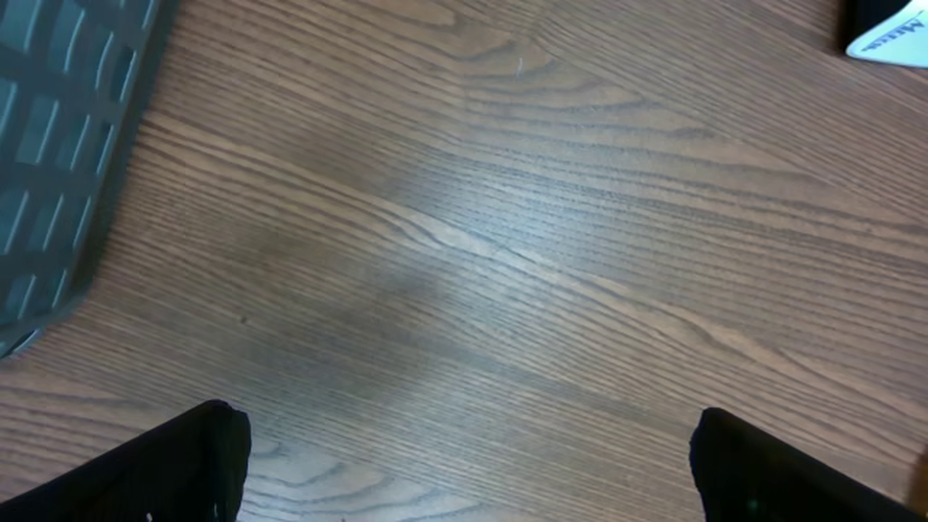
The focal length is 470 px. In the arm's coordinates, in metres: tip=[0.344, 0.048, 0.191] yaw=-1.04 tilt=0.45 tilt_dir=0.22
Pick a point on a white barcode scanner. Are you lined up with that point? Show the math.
White barcode scanner: pixel (888, 21)
Going straight down, the gripper lands at: (417, 308)
Gap right in the image ≈ 0.282 m
Gap up in the image ≈ 0.178 m
Image right, in the arm's axes = (cos(yaw), sin(yaw)) = (cos(-1.04), sin(-1.04)) = (0.506, -0.862)
Image up, in the arm's axes = (-sin(yaw), cos(yaw)) = (0.862, 0.506)
Move = gap right × image right + gap up × image up = 0.282 × (0.506, -0.862) + 0.178 × (0.862, 0.506) = (0.296, -0.153) m
Goal = tip + move = (0.344, 0.048) + (0.296, -0.153) = (0.640, -0.105) m
Length of the move = √(0.296² + (-0.153)²) = 0.333 m
Lined up (within 0.02 m)? 0.333 ≥ 0.02, so no
